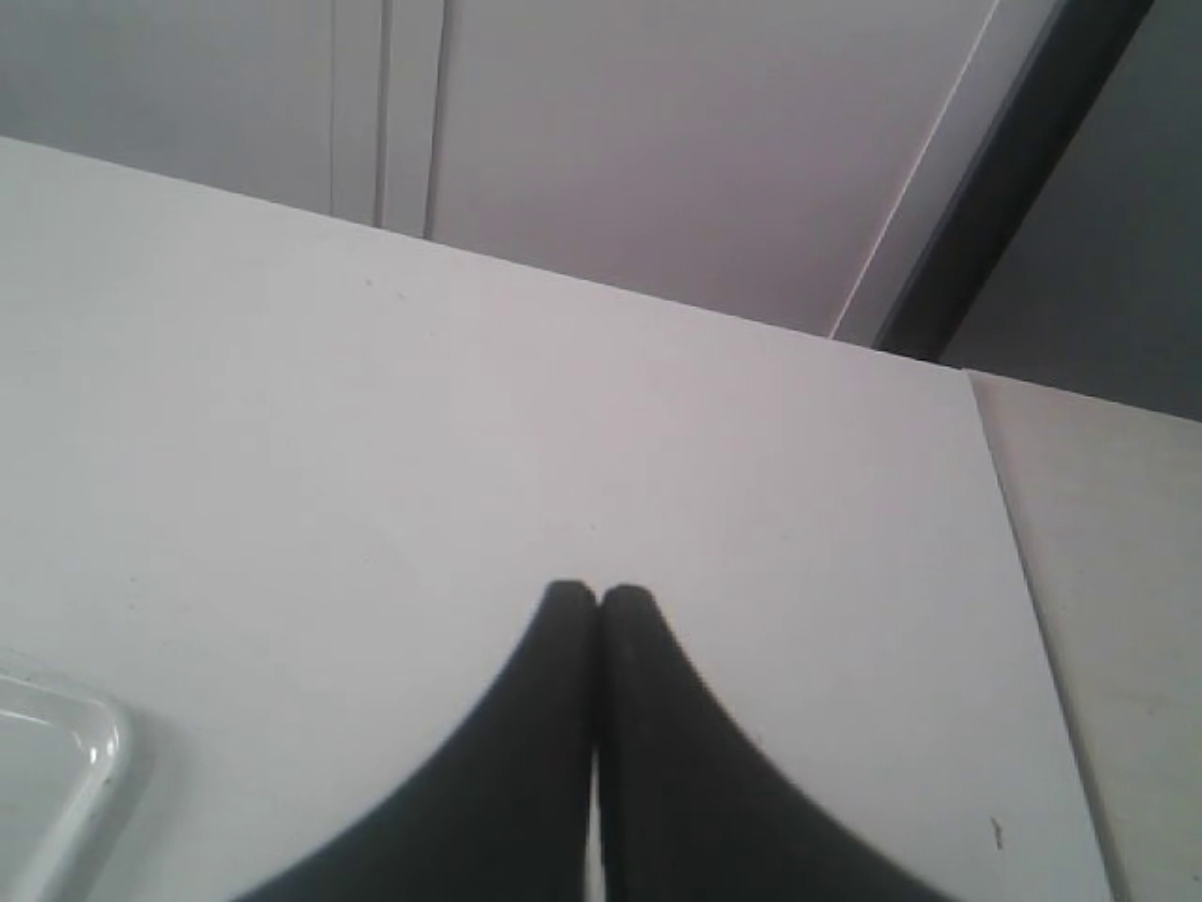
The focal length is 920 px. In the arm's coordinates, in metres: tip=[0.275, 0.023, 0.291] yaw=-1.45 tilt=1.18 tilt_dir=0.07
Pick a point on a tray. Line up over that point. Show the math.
Tray: at (64, 778)
Spot straight below the gripper: below the image
Offset right in the image ≈ -0.171 m
Offset up in the image ≈ 0.107 m
Image right, in the arm's axes = (cos(yaw), sin(yaw)) = (cos(-1.45), sin(-1.45)) = (0.121, -0.993)
Image up, in the arm's axes = (-sin(yaw), cos(yaw)) = (0.993, 0.121)
Move = offset right * image right + offset up * image up = -0.171 * (0.121, -0.993) + 0.107 * (0.993, 0.121) = (0.086, 0.183) m
New position = tip + move = (0.275, 0.023) + (0.086, 0.183) = (0.361, 0.206) m
Distance to move = sqrt(0.086^2 + 0.183^2) = 0.202 m
Lined up already (within 0.02 m)? 0.202 >= 0.02, so no
